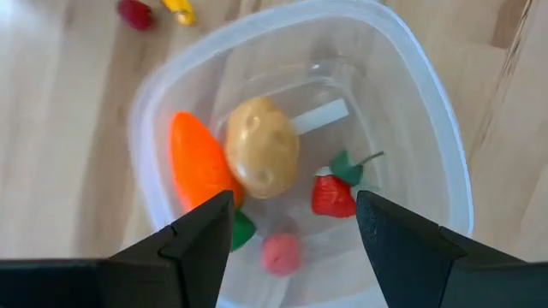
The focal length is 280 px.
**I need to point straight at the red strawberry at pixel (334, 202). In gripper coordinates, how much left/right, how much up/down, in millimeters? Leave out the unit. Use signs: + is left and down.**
-23, +25

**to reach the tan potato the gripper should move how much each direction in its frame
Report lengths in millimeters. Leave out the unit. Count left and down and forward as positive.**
+18, -7, +48

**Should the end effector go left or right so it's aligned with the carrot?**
left

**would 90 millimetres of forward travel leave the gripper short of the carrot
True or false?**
false

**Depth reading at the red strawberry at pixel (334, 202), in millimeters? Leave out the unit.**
161

